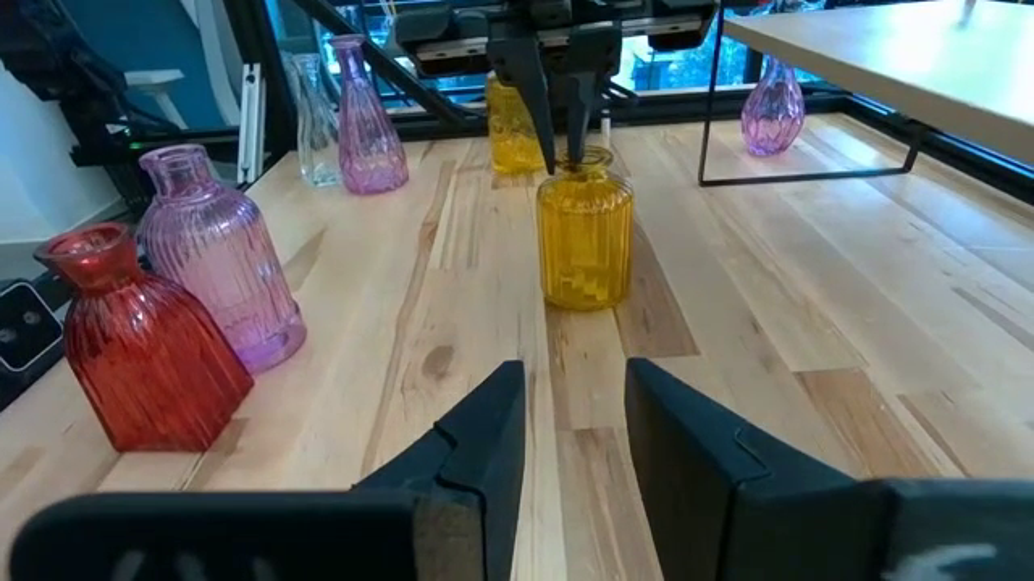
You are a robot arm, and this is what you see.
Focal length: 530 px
[request] To stretch a string straight from the camera to one object, which needs the shorter string, the bumpy pink vase near [773, 107] or the amber vase near [584, 196]?
1. the bumpy pink vase
2. the amber vase
[reply] 2.
[request] Would a line sliding down from the top of the photo reach the red vase near [163, 378] before the ribbed pink vase near [202, 234]?
1. no
2. yes
[reply] 1.
[request] If sunlight bounced off a mirror at the ribbed pink vase near [202, 234] and landed on the amber vase near [584, 196], which way in the frame would the reflected light travel, left or right?
1. left
2. right
[reply] 2.
[request] Suppose the amber vase near [584, 196] leans over sideways onto the red vase near [163, 378]. Which side of the amber vase near [584, 196] should be propped, right or left, camera's view?
1. right
2. left
[reply] 2.
[request] I want a half-size crop that includes the red vase near [163, 378]. Which half do I discard, left or right?
1. left
2. right
[reply] 2.
[request] If this photo were flipped top to bottom, which half would the ribbed pink vase near [202, 234] appear in, right or left?
1. left
2. right
[reply] 1.
